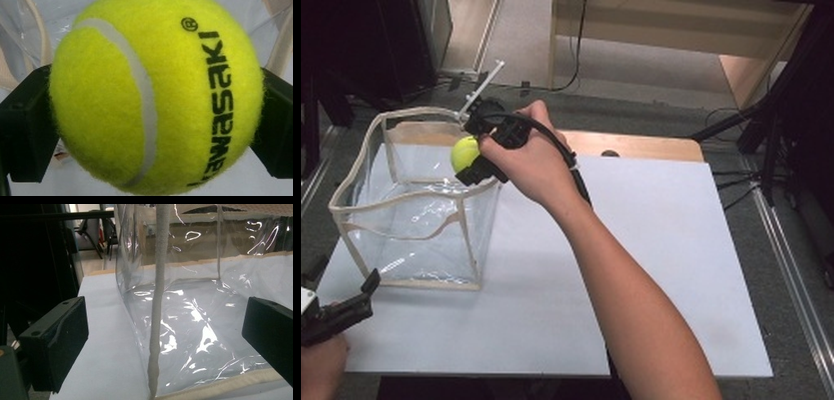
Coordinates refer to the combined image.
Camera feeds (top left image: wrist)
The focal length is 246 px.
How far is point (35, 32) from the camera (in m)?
0.350
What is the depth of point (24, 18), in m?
0.356
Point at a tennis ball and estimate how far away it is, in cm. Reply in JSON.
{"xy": [156, 88], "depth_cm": 6.0}
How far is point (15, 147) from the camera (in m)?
0.075
